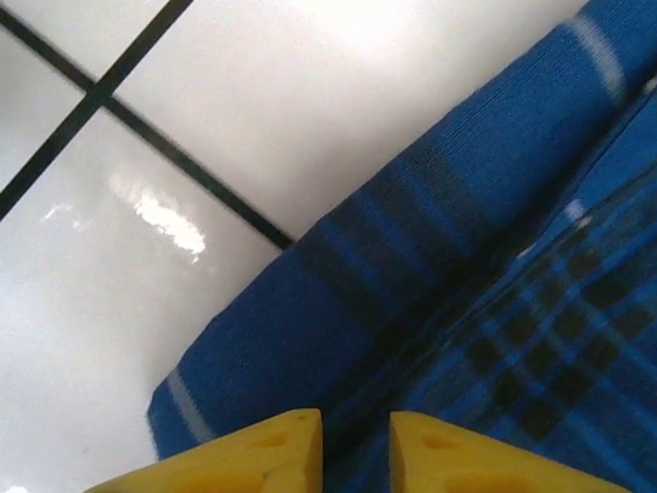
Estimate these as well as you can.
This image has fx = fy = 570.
Assess if pixel x=558, y=490 is at a larger distance from the camera than pixel x=184, y=370. no
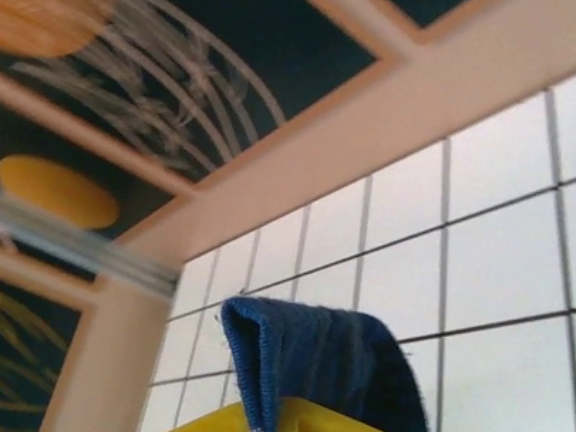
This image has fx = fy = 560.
Assess if pixel x=544, y=304 is at a larger distance from the camera than pixel x=32, y=182. no
